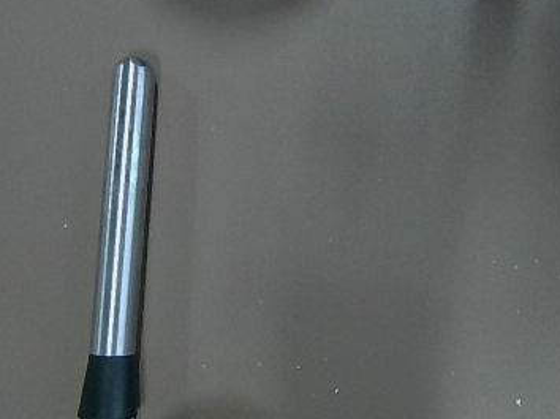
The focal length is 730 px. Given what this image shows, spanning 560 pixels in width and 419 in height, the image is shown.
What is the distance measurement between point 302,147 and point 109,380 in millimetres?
168

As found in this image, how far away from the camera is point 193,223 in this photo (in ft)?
1.425

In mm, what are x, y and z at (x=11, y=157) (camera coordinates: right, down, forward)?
(-166, -33, 466)

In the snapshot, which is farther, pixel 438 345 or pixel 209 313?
pixel 209 313

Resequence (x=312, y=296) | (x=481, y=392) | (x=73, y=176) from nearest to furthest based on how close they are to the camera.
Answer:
(x=481, y=392) → (x=312, y=296) → (x=73, y=176)

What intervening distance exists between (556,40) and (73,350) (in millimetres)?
330

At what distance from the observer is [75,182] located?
454mm

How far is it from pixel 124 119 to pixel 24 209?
0.090 meters

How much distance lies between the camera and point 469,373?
39.0cm

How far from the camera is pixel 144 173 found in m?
0.432

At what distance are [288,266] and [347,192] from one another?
5.4cm

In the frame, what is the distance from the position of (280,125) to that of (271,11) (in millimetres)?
70

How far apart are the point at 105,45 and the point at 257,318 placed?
0.636 ft

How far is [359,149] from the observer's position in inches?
16.36

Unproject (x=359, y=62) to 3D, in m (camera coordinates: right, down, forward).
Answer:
(0.046, -0.086, 0.421)

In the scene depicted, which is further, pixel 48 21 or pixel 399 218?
pixel 48 21

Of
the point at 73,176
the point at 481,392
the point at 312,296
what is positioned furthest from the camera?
the point at 73,176

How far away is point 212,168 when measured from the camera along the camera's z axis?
435 millimetres

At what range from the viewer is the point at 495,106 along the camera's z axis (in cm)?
40.0

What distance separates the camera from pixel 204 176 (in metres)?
0.436

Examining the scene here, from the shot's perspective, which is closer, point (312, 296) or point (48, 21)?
point (312, 296)

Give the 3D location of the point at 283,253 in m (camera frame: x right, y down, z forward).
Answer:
(0.002, 0.025, 0.420)

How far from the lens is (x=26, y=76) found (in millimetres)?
469
